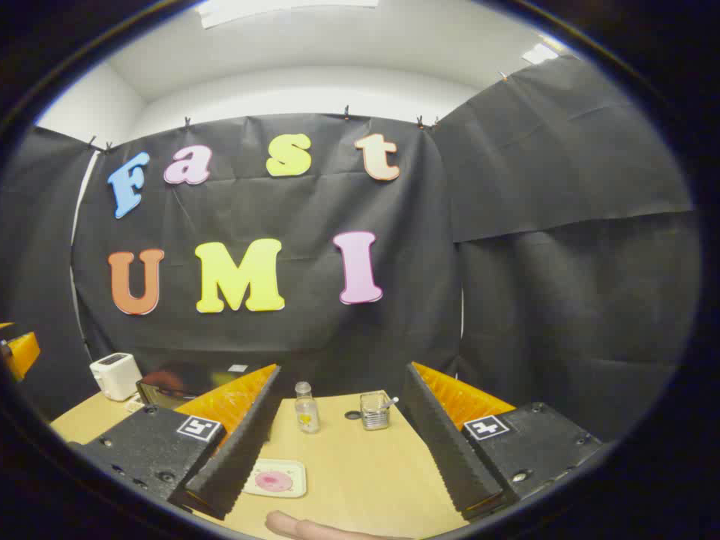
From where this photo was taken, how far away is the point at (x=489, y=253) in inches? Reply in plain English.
Measured from the camera, the point at (x=489, y=253) is 34.6 in away.
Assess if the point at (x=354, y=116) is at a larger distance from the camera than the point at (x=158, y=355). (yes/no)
yes
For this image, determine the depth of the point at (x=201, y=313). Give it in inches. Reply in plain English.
The camera is separated from the point at (x=201, y=313) by 31.6 in.
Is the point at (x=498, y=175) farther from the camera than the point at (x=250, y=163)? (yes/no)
no
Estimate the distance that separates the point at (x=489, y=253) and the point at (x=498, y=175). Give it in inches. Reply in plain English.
The point at (x=498, y=175) lies at a distance from the point at (x=489, y=253) of about 14.0 in.
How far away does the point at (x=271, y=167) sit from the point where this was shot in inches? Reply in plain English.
The depth of the point at (x=271, y=167) is 36.1 in.
